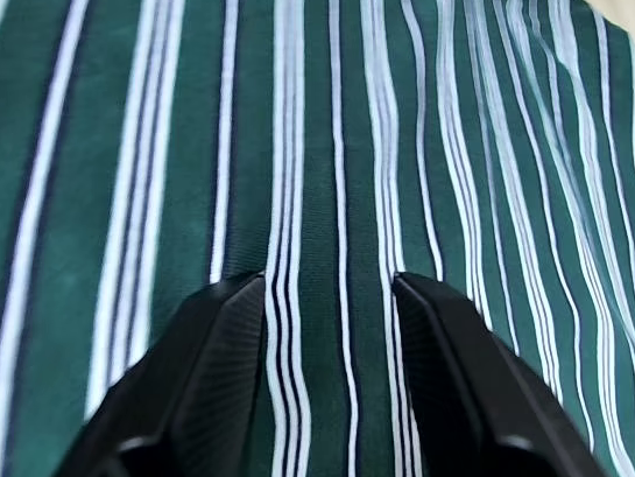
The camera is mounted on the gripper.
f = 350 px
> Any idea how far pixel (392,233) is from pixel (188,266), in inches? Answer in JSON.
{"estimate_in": 2.9}
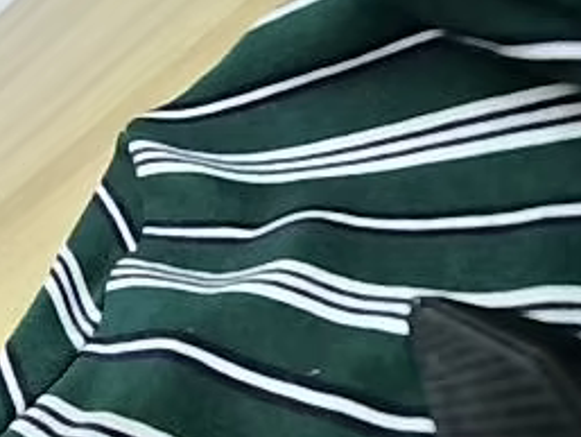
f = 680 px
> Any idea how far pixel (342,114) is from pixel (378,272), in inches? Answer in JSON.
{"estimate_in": 2.0}
